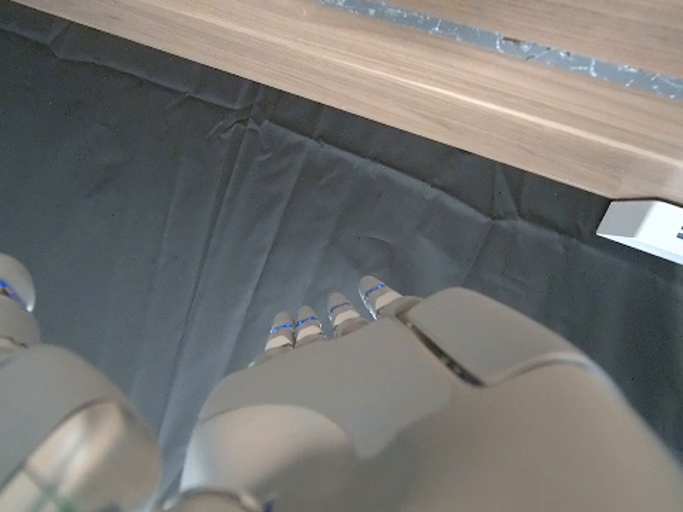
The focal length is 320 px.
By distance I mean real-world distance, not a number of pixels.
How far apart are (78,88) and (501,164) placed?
71.5 cm

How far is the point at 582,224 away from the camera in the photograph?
0.477 metres

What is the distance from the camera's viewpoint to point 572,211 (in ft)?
1.566

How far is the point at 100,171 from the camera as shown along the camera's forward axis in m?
0.537

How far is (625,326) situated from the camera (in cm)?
48.6

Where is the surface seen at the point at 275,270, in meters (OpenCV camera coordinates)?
(-0.114, 0.023, 0.528)

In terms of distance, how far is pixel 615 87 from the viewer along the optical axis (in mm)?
230

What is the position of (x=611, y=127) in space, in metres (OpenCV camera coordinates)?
(0.207, -0.092, 0.282)

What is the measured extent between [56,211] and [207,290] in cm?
34.3

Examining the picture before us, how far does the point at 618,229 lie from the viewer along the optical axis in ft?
1.450

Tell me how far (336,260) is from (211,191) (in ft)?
0.788

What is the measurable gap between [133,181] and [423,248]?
51.1 cm

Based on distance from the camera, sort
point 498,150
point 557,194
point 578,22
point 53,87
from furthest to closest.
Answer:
point 53,87, point 557,194, point 498,150, point 578,22

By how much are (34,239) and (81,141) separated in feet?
0.704

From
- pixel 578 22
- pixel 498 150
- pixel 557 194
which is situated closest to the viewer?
pixel 578 22

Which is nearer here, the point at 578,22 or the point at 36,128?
the point at 578,22

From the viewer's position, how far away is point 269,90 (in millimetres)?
498

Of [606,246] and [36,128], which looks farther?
[36,128]

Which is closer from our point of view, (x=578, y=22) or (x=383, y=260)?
(x=578, y=22)

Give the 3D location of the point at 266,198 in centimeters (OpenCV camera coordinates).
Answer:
(-12.6, -8.7, 51.7)

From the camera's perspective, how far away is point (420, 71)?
293mm

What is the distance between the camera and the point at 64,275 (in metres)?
0.564

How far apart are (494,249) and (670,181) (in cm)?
17.8
